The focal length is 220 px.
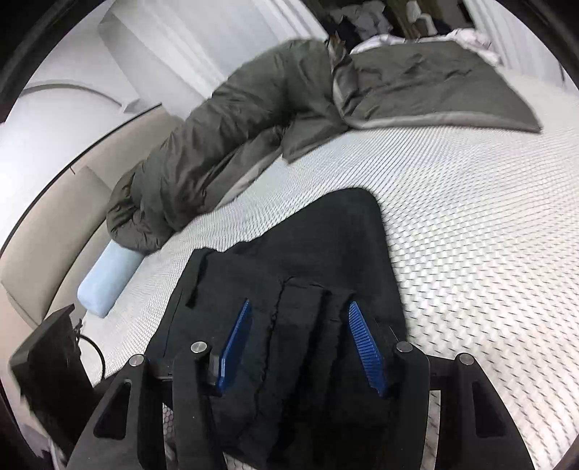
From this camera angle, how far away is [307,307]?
189 mm

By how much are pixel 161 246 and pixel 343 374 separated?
0.775 meters

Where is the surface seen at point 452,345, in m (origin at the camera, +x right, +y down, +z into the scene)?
(0.122, 0.077, 0.132)

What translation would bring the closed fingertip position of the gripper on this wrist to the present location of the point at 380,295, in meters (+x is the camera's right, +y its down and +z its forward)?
(0.071, 0.005, 0.051)

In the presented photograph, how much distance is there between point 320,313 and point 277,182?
0.395 metres

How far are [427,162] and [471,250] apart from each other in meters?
0.181

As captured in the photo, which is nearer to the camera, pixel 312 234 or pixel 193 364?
pixel 193 364

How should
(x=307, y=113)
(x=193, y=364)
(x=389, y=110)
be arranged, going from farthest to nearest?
(x=307, y=113), (x=389, y=110), (x=193, y=364)

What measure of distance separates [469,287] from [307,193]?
322 millimetres

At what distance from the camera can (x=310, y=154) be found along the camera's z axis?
51.3cm

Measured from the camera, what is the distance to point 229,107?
58.9 centimetres

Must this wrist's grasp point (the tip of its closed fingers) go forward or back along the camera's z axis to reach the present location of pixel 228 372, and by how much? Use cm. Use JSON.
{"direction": "back", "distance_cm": 6.2}

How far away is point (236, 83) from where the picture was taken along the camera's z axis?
574 mm

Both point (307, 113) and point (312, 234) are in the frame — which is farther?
point (307, 113)

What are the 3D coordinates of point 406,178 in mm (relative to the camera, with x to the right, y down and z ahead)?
(158, -101, 286)

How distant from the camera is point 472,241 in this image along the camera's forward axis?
0.176 meters

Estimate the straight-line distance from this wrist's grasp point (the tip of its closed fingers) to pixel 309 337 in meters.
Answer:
0.056

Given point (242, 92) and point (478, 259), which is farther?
point (242, 92)

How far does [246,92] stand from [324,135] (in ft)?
1.047

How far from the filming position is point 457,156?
26.1 centimetres

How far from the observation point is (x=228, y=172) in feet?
2.051

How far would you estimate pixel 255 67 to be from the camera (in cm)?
53.4

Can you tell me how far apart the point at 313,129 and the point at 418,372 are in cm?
60.7

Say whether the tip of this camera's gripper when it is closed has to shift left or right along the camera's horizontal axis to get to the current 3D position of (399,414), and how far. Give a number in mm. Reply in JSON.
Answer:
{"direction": "right", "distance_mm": 26}

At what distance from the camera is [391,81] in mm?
454

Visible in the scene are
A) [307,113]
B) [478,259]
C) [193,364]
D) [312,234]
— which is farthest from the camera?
[307,113]

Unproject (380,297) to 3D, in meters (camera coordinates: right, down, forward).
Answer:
(0.071, 0.043, 0.179)
